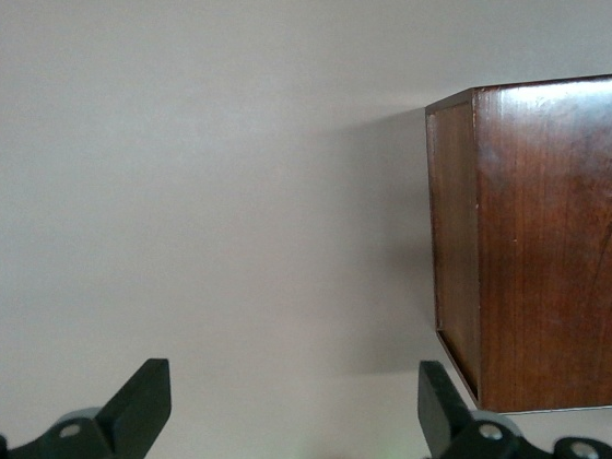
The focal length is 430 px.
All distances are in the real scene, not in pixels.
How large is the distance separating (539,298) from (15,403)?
2.670 feet

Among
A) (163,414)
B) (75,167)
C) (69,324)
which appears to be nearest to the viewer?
(163,414)

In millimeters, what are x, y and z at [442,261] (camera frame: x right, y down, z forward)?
(188, 44, 580)

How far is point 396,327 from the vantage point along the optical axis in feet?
2.161

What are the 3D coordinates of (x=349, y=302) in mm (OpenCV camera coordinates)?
(67, 112, 656)

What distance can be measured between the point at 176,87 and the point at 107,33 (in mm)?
122

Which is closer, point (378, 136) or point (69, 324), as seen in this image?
point (378, 136)

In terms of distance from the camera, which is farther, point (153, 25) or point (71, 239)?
point (71, 239)

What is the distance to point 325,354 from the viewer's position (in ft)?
2.216

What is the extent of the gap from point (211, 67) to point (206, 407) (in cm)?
53.5

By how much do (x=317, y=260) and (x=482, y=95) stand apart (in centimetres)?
34.5

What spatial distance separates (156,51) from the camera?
0.604 meters

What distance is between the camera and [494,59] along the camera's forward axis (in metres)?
0.577

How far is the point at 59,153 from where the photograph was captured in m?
0.641

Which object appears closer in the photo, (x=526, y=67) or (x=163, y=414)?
(x=163, y=414)

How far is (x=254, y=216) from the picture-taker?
641mm

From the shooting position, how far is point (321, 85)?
59.8 centimetres

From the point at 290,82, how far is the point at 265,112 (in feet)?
0.180

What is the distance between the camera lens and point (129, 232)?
658mm

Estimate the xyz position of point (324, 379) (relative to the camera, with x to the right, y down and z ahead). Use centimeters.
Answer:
(3.0, 24.2, 68.4)

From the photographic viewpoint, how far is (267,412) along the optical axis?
0.701 m

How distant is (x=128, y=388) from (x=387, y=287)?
1.808ft

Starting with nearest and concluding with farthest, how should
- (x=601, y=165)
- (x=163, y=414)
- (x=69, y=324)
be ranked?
1. (x=163, y=414)
2. (x=601, y=165)
3. (x=69, y=324)
